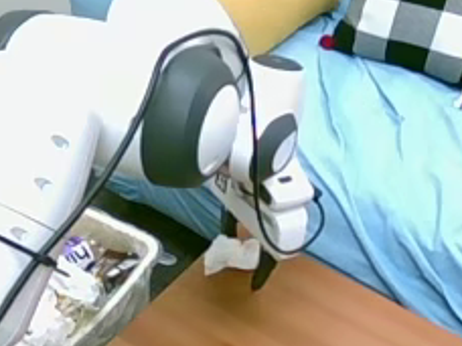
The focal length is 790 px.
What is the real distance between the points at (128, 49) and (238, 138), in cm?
10.3
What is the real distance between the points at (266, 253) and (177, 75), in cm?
59.7
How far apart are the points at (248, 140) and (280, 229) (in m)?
0.16
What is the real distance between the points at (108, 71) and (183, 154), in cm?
8.1
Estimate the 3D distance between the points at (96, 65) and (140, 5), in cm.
10.5
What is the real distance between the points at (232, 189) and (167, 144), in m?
0.61
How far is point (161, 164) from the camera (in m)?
0.57
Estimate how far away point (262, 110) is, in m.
0.95
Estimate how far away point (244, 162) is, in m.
0.94
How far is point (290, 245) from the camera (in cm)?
107.1
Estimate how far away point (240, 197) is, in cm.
114.0
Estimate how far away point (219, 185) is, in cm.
118.6
